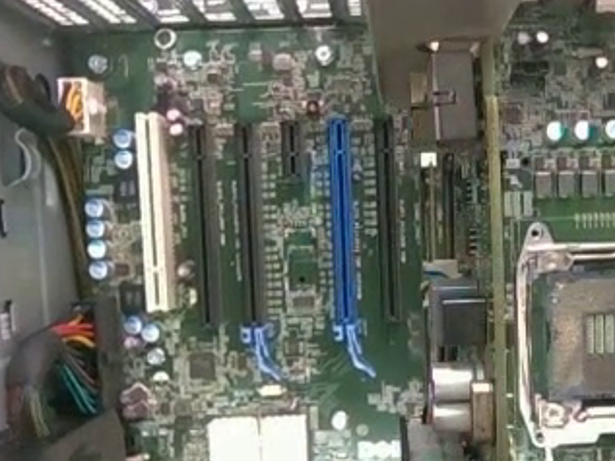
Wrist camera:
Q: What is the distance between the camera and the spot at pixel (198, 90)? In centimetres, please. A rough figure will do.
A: Around 35 centimetres
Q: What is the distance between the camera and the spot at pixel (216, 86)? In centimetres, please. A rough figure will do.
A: Around 35 centimetres
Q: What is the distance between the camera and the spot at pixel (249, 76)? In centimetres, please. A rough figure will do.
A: Around 35 centimetres
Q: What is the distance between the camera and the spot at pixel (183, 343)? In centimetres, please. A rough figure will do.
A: Around 35 centimetres
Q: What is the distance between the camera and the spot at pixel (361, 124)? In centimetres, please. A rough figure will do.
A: Around 34 centimetres
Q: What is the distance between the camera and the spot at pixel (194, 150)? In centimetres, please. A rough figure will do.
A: Around 35 centimetres
